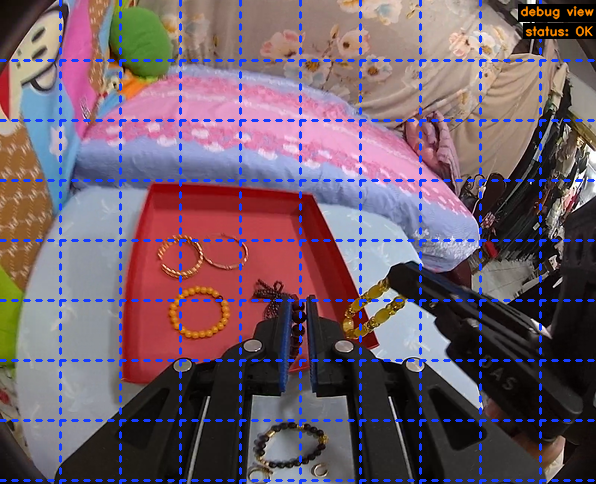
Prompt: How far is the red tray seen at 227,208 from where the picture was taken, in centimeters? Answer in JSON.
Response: {"estimate_cm": 32.2}

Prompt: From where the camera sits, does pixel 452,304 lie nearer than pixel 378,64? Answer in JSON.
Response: {"estimate": true}

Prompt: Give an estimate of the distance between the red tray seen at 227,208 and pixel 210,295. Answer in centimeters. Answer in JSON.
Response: {"estimate_cm": 13.8}

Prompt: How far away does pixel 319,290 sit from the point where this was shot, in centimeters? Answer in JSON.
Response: {"estimate_cm": 29.4}

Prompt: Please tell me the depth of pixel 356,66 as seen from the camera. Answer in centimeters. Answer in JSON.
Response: {"estimate_cm": 85.3}

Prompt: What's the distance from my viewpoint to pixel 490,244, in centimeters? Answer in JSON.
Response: {"estimate_cm": 204.0}

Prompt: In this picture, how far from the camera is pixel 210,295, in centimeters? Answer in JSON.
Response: {"estimate_cm": 23.7}

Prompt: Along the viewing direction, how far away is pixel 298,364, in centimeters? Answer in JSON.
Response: {"estimate_cm": 21.1}

